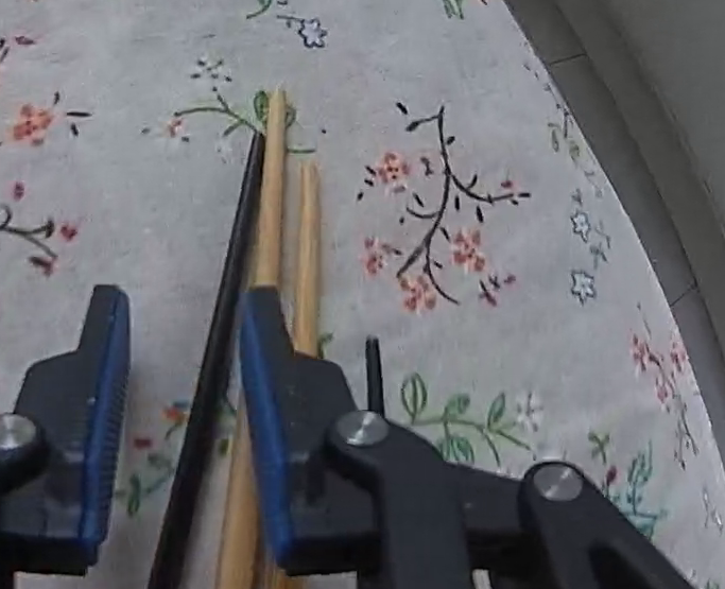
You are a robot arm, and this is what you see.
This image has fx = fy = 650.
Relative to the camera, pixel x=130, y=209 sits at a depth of 13.4cm.
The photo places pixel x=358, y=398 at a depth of 14.9cm.
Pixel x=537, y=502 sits 8.0cm from the camera.
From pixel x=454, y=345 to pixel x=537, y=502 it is 8.5cm.
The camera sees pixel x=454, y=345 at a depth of 16.3cm.
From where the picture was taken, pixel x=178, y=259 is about 13.7cm away.
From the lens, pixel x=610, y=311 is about 18.7cm away.
